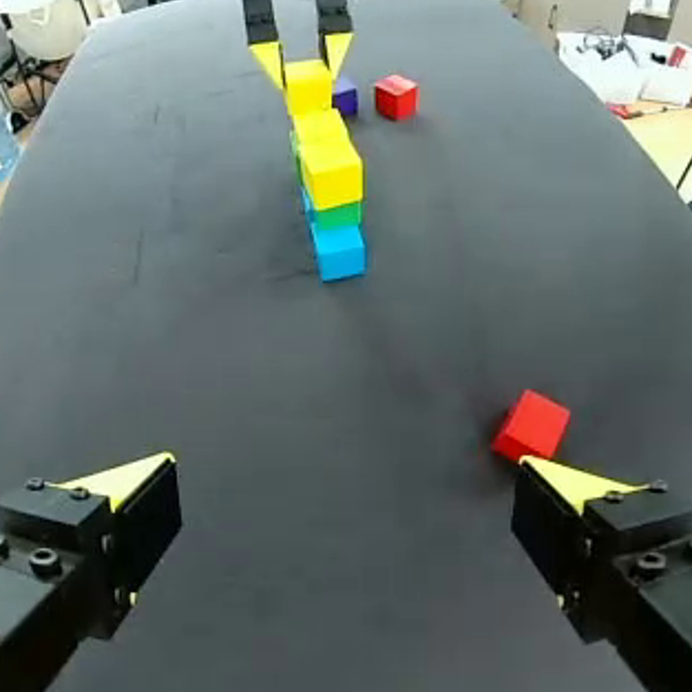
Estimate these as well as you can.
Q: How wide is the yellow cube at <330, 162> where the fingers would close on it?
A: 33 mm
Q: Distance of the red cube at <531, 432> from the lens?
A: 227 mm
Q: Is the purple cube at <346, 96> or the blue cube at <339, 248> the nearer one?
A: the blue cube
